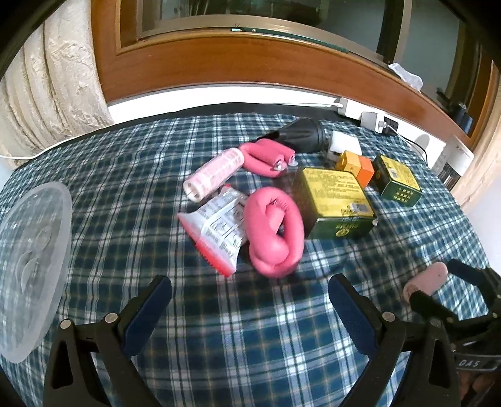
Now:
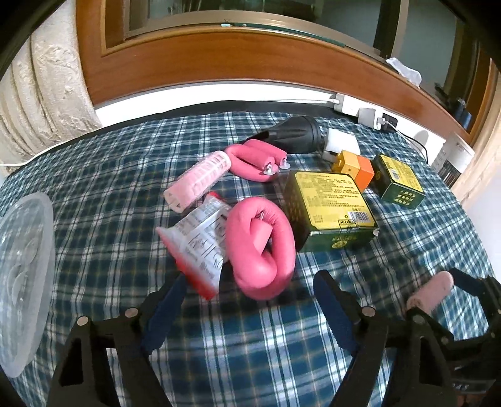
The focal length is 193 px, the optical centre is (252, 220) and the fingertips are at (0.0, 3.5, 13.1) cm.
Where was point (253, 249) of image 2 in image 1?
[269, 230]
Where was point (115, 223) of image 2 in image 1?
[134, 211]
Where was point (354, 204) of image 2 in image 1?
[355, 197]
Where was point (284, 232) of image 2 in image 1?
[294, 218]
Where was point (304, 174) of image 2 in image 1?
[311, 170]
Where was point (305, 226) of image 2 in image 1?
[312, 214]
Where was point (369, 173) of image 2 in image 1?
[370, 172]
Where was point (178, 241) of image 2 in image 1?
[200, 224]
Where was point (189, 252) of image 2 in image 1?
[210, 233]
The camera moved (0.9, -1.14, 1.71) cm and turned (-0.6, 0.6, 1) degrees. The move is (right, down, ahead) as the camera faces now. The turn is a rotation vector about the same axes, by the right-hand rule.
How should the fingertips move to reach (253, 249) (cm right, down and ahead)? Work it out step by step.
In image 1: (269, 230)
Lens distortion: small
Without the rotation = (269, 230) rotated by (0.6, -0.6, -1) degrees = (267, 228)
Shift in y = 228 − 249 = -21 px
Pixels from centre = 228 − 220 = 8 px
Depth = (focal length × move down − pixels from centre × move ahead) ÷ shift = (193 × (-1.14) − 8 × 1.71) ÷ (-21) = (-220.02 − 13.68) ÷ (-21) = -233.7 ÷ (-21) = 11.1 cm
Right of the camera = (x − centre x) × depth ÷ focal length = (253 − 252) × 11.1 ÷ 193 = 0.1 cm
Down from the camera = (y − centre y) × depth ÷ focal length = (249 − 220) × 11.1 ÷ 193 = 1.7 cm
Offset = (right, down, depth) − fingertips = (0.1, 1.7, 11.1) − (0.0, 3.5, 13.1) = (0.1, -1.8, -2.0) cm
If I closed now, would that point be between the fingertips? no
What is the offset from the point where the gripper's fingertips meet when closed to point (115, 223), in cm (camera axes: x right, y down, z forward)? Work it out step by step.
In image 1: (134, 211)
Lens distortion: too large to triangulate
Depth ≈ 14.9 cm
Right of the camera ≈ -12.9 cm
Down from the camera ≈ 0.3 cm
Offset = (right, down, depth) − fingertips = (-12.9, 0.3, 14.9) − (0.0, 3.5, 13.1) = (-12.9, -3.2, 1.8) cm
If I closed now, would that point be between the fingertips? no
